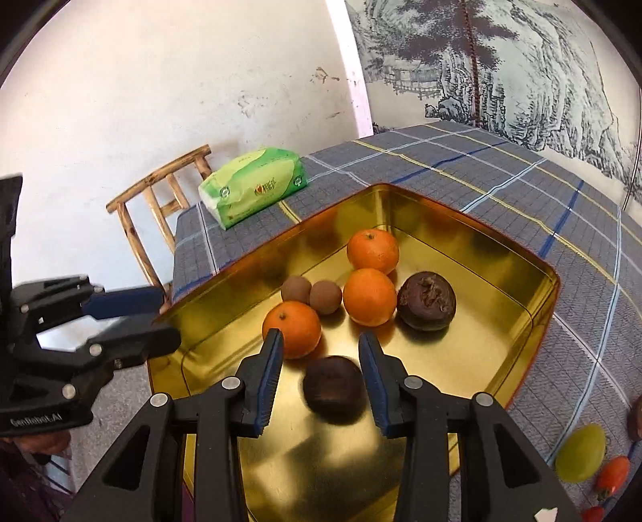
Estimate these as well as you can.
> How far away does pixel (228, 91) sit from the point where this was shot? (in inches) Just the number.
26.5
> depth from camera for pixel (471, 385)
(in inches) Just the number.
4.8
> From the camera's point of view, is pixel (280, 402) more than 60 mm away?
Yes
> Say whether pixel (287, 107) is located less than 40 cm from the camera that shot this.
No
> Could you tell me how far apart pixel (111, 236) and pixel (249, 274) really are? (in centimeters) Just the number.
99.6
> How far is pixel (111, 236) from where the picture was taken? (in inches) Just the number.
29.3
